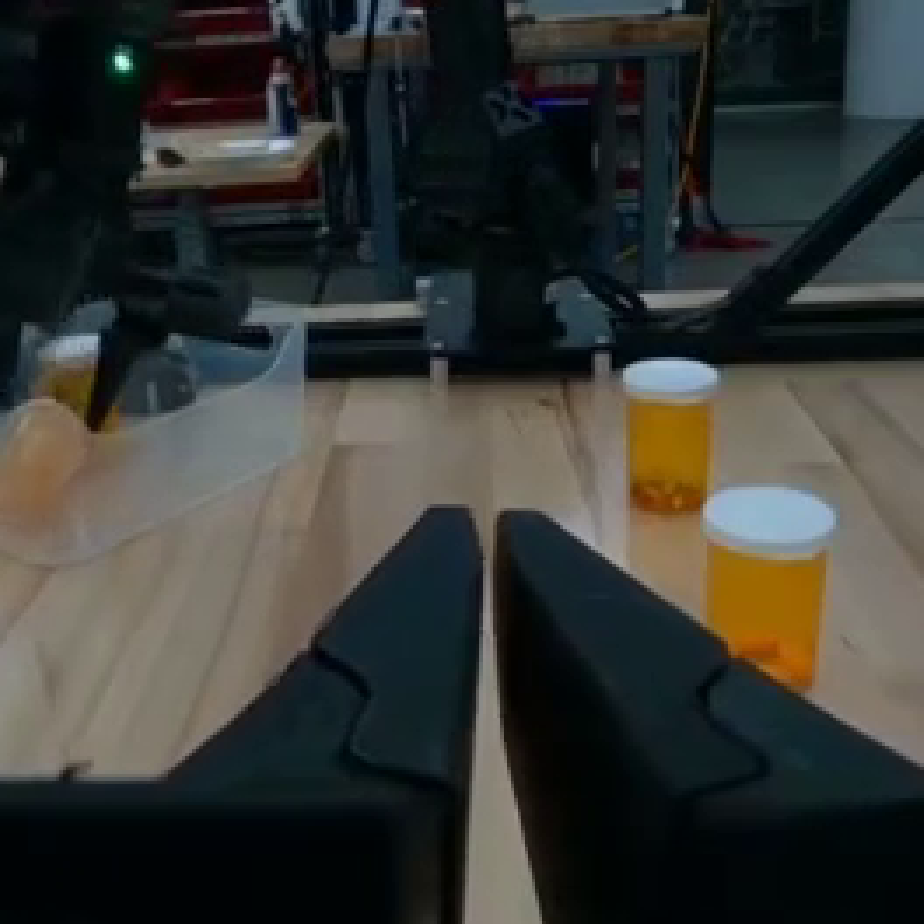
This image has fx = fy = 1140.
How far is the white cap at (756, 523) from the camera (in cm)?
39.8
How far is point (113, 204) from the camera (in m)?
0.529
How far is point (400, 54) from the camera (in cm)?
227.6
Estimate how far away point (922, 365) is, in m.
0.735
